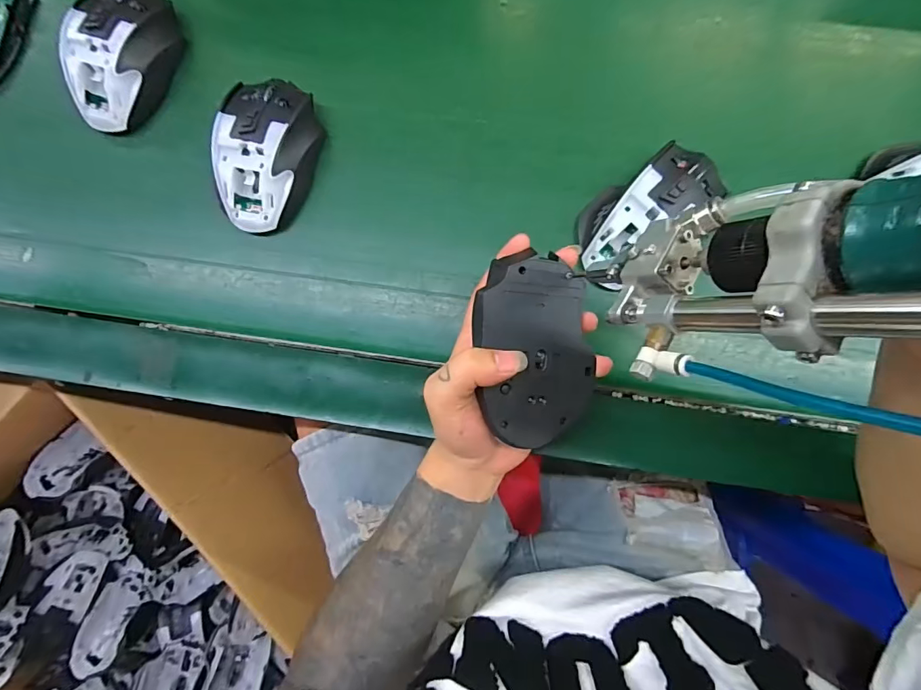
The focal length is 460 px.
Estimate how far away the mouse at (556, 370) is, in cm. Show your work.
Edges: (527, 248), (541, 448)
Physical span ~ 12.7 cm
Span in pixels = sqrt((541 - 527)**2 + (448 - 248)**2) = 200 px
Depth = focal length * physical span / span in pixels = 460 * 12.7 / 200 = 29.2 cm
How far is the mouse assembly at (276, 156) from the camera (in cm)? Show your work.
Edges: (268, 79), (268, 234)
Physical span ~ 11.7 cm
Span in pixels = 234 - 79 = 155 px
Depth = focal length * physical span / span in pixels = 460 * 11.7 / 155 = 34.7 cm
